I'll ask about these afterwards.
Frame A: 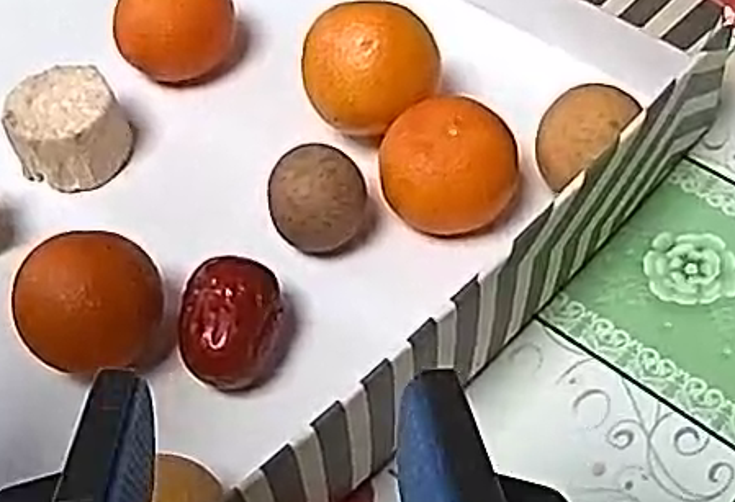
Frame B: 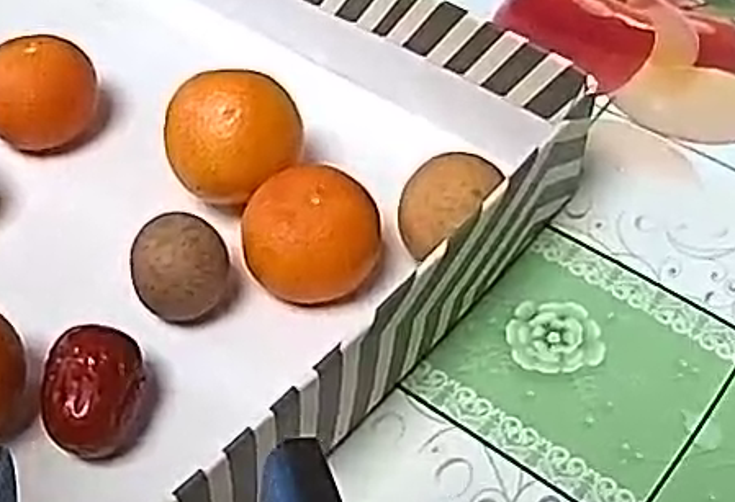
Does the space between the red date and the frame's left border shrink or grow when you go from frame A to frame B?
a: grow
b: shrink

b: shrink

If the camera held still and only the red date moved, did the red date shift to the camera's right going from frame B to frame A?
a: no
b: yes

b: yes

